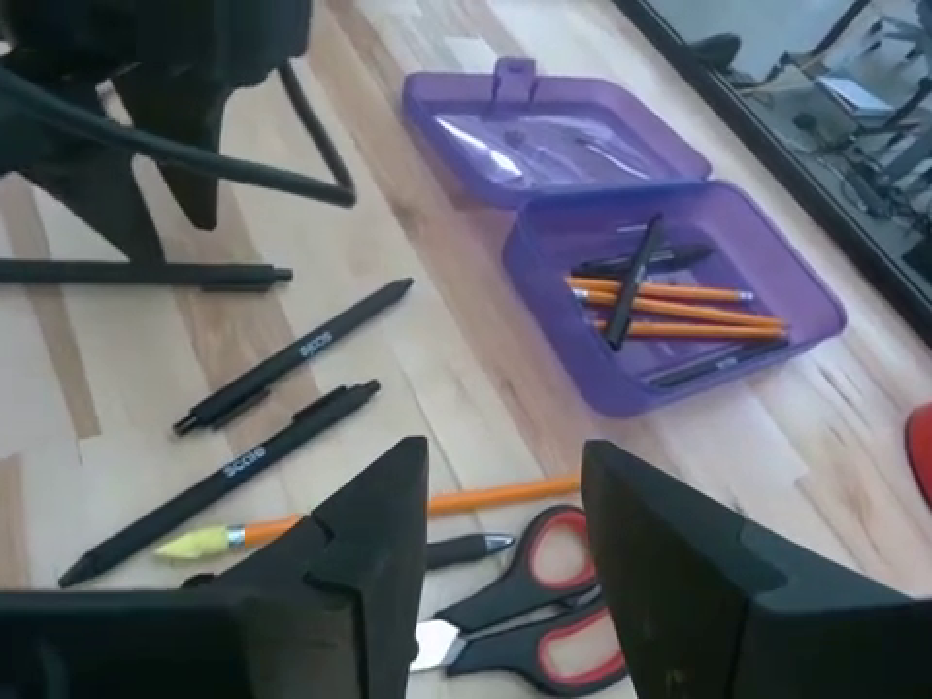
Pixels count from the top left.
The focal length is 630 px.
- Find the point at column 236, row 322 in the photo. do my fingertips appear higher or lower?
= Lower.
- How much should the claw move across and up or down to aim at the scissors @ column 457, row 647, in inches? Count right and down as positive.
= -0.3, 5.4
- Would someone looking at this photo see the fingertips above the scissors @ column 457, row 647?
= Yep.
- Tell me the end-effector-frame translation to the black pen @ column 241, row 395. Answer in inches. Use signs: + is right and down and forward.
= -4.0, 2.2, 6.0
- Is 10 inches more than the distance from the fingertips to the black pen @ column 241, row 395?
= Yep.
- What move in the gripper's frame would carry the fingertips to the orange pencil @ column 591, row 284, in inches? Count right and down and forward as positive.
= 3.0, 1.6, 11.2
